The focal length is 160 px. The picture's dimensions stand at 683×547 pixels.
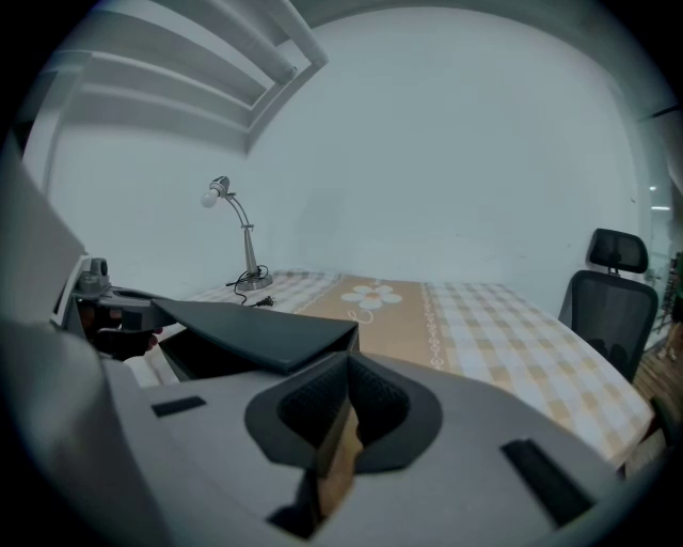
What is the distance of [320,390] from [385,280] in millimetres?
559

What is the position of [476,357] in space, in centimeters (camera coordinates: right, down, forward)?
(20.5, 13.5, 19.5)

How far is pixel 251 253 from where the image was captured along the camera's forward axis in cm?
59.4

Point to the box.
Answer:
(208, 358)

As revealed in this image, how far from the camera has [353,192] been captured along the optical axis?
1.934 feet

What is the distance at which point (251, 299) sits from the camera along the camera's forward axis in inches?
18.65

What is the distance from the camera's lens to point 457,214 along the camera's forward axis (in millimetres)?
484

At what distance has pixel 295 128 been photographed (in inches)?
23.51

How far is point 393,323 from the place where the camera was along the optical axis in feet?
1.056

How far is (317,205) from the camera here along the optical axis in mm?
652

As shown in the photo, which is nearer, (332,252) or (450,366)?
(450,366)

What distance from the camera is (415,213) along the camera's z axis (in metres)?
0.533

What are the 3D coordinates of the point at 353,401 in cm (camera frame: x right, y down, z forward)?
(0.5, 8.6, 9.0)

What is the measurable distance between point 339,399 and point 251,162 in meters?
1.081

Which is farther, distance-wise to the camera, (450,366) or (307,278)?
(307,278)

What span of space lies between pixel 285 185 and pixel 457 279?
845 mm

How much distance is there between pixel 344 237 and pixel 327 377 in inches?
23.68

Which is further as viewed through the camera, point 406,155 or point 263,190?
point 263,190
